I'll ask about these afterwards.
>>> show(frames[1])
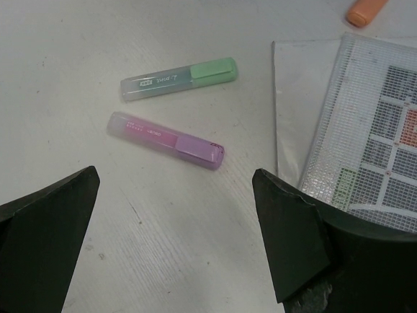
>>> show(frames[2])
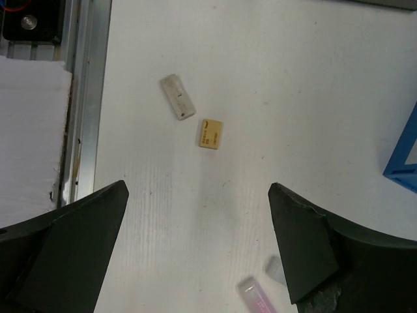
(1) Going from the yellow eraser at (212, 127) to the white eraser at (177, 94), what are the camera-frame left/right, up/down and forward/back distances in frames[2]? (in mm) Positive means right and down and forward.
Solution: -41, -39, 5
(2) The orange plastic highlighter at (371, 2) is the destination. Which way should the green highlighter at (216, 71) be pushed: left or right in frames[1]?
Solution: right
